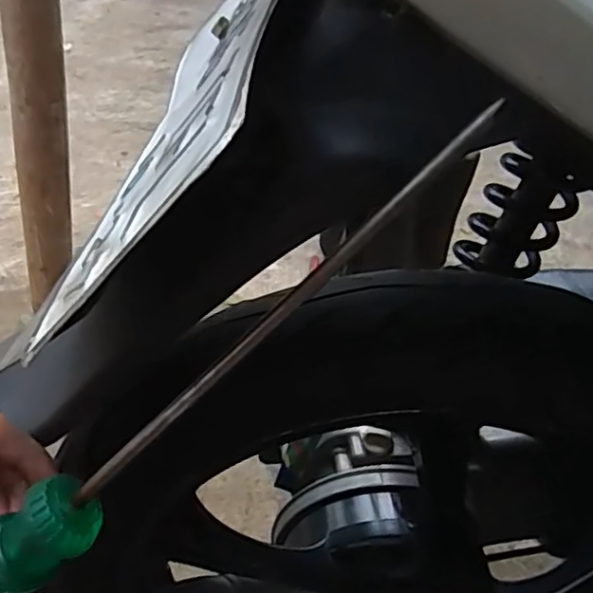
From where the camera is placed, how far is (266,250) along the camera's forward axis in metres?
0.21

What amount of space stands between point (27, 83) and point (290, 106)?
2.014 ft

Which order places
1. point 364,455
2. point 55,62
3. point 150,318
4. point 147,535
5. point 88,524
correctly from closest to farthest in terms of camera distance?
point 88,524
point 150,318
point 147,535
point 364,455
point 55,62

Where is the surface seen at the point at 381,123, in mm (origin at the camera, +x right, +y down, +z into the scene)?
(26, -54, 194)

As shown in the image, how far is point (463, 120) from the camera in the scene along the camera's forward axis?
18.2 centimetres

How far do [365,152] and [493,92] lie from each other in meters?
0.04

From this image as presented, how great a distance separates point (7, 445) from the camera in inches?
9.56

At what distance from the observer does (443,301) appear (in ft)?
1.05

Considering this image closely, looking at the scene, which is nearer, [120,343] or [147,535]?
[120,343]

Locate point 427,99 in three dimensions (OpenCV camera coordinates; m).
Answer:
(0.039, -0.059, 0.188)

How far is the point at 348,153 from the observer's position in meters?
0.20

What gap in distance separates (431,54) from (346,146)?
0.04 metres

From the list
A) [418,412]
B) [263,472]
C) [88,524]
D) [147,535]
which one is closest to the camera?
[88,524]

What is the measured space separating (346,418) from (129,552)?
16.5cm

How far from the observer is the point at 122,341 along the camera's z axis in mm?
256

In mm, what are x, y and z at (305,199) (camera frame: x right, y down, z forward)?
(3, -31, 199)

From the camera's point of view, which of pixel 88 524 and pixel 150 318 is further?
pixel 150 318

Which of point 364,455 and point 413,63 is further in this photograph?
point 364,455

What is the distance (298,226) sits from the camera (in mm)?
206

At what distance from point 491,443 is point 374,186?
1.149 feet

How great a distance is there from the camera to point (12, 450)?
0.797 feet

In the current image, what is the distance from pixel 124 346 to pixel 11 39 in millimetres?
570

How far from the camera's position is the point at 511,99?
178 mm
